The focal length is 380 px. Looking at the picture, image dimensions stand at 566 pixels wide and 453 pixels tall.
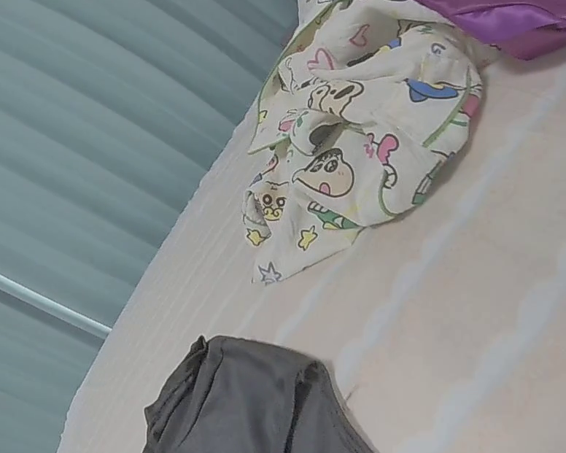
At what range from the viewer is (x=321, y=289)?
280mm

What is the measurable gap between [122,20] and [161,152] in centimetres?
54.0

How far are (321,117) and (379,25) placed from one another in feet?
0.269

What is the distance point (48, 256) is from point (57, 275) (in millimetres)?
94

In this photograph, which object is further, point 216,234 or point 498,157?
point 216,234

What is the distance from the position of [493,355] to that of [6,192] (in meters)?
1.733

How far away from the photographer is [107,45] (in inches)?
53.96

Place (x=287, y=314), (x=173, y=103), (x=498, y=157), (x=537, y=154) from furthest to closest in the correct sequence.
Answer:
(x=173, y=103), (x=287, y=314), (x=498, y=157), (x=537, y=154)

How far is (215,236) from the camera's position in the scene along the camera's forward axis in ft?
2.163

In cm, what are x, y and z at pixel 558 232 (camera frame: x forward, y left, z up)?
(15.3, -12.4, 0.5)

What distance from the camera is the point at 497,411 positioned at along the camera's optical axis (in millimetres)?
124

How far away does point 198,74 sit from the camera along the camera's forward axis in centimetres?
150.1

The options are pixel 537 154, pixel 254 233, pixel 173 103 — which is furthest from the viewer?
pixel 173 103

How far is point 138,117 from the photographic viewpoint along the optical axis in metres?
1.471

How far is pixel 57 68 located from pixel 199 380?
1.466 metres

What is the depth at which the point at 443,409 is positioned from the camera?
0.469ft

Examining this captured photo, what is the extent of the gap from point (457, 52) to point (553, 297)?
0.190 meters

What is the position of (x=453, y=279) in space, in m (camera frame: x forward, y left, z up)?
(0.186, -0.088, -0.024)

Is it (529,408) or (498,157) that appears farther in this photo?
(498,157)

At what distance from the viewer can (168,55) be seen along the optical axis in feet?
4.757

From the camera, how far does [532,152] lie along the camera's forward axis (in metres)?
0.193

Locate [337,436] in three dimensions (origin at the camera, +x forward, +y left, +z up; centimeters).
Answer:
(17.4, -2.9, -10.7)
